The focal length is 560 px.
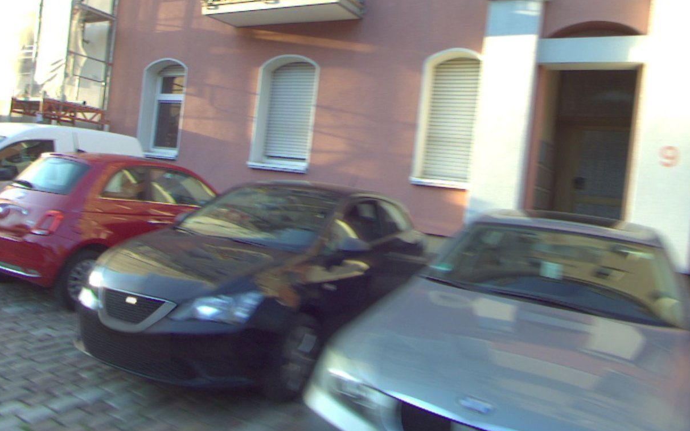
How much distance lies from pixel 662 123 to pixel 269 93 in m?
6.61

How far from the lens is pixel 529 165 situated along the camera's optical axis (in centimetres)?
823

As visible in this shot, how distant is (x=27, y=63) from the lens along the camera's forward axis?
13.3 meters

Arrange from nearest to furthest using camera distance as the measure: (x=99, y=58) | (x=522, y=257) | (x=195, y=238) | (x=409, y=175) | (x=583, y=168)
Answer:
(x=195, y=238) < (x=522, y=257) < (x=409, y=175) < (x=583, y=168) < (x=99, y=58)

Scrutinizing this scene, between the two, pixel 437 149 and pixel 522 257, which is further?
pixel 437 149

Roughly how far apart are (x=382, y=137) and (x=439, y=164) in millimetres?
1018

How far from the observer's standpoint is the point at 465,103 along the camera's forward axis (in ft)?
29.3

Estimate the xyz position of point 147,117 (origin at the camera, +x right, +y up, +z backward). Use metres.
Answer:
(-4.40, 2.11, -12.24)

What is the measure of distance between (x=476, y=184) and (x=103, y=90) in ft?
29.1

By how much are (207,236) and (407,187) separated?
17.2 feet

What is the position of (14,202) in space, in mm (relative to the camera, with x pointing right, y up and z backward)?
(-3250, 124, -5366)

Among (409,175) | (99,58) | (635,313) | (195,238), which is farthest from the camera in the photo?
(99,58)

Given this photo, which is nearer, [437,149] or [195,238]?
[195,238]

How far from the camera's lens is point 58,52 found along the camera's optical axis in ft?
41.9

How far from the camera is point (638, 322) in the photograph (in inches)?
120

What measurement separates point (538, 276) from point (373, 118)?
15.8ft

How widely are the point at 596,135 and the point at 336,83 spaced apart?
4.48 metres

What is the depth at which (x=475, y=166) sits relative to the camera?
27.1 ft

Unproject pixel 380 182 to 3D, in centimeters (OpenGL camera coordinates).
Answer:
(57, 52, -927)

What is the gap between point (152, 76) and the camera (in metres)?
12.3

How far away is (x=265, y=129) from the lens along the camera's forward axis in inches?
426

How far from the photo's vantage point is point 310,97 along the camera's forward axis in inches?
409

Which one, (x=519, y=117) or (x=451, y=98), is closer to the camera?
(x=519, y=117)
